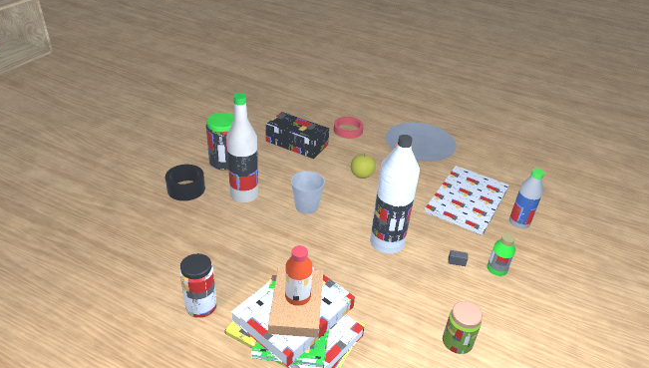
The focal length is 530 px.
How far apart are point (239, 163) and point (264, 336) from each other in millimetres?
500

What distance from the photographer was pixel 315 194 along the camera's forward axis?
1.370 meters

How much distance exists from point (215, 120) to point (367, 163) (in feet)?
1.437

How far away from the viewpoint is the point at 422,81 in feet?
6.782

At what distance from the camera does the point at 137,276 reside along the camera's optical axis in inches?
47.85

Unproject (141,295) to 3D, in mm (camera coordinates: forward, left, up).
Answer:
(1174, 400, -243)

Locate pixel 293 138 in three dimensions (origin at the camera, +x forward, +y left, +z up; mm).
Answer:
(1609, 93, 138)

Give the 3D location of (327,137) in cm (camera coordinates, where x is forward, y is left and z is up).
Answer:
(165.0, -0.9, 14.5)

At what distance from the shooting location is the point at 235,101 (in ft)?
4.193

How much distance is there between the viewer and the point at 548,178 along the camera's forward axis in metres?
1.607

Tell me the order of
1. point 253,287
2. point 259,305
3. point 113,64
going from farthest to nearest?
1. point 113,64
2. point 253,287
3. point 259,305

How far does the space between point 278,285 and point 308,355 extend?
14.7 centimetres

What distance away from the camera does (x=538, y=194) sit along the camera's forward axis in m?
1.347

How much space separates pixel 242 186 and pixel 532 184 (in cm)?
74.4

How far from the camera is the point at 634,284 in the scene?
1.278m

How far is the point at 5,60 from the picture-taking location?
197.9 cm

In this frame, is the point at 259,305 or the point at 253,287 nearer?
the point at 259,305

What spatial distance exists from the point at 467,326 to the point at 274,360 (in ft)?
1.241

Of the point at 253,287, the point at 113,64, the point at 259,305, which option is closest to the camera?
the point at 259,305

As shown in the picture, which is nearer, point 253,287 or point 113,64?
point 253,287

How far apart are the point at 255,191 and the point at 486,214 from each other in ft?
2.046

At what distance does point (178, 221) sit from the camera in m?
1.365
